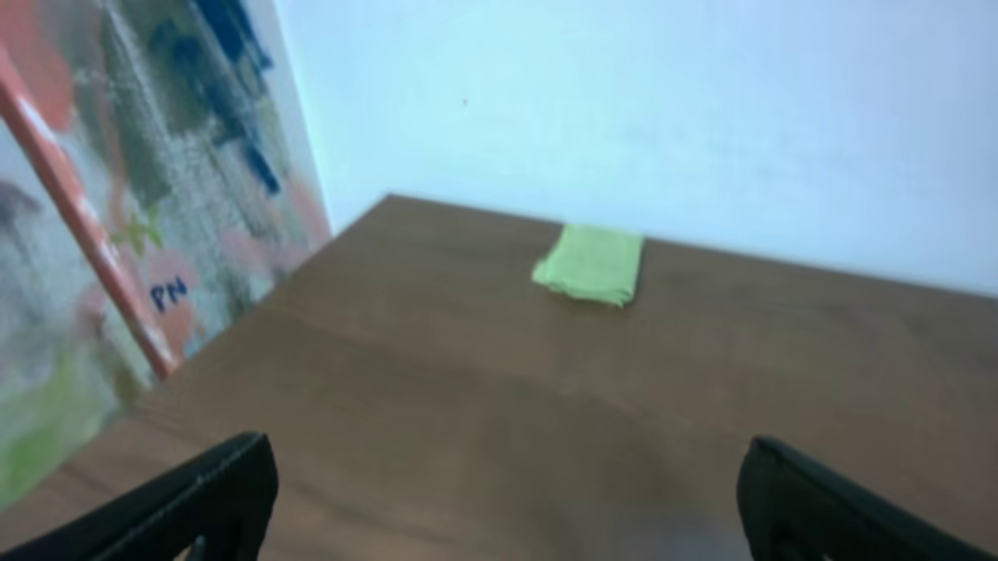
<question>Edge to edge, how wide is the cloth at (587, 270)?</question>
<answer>122 mm</answer>
